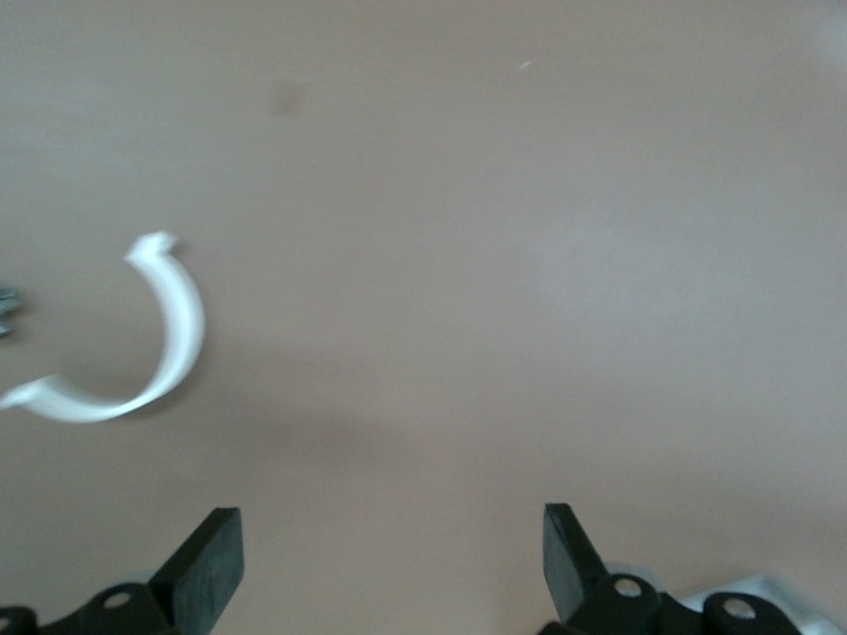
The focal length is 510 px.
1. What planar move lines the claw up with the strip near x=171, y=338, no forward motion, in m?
left by 0.225m / up by 0.022m
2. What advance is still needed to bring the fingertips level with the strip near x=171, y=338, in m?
about 0.306m
